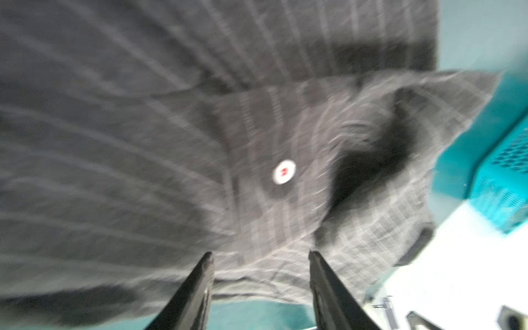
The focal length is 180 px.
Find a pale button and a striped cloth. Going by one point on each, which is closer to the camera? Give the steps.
Pale button: at (285, 170), depth ≈ 10.1 cm
Striped cloth: at (160, 100), depth ≈ 6.3 cm
Comparison: 6.3 < 10.1
Answer: striped cloth
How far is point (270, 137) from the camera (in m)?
0.086
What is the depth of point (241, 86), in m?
0.071
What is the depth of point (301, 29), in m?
0.071
